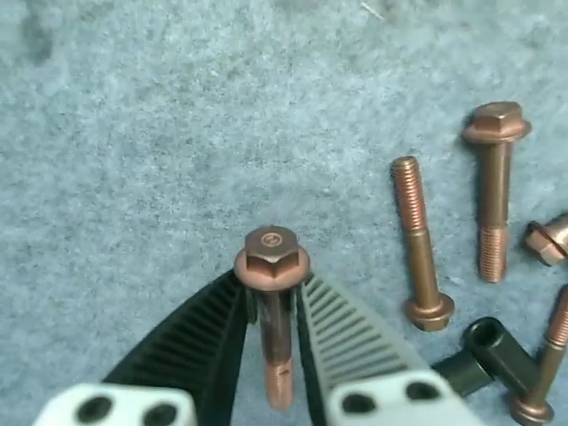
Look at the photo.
- the point at <469, 128> distance from viewpoint: 141 mm
- 3D dist the copper bolt near <276, 336> to the point at <105, 269>: 93 mm
- less depth (the point at <409, 293> vs the copper bolt near <276, 336>): The copper bolt near <276, 336>
- the point at <494, 159> depth: 141 mm
- depth order the point at <119, 70> vs the point at <105, 269> - farther: The point at <105, 269>
- viewer distance to the point at <77, 125>: 151 mm
- the point at <242, 75> depth from viewpoint: 142 mm
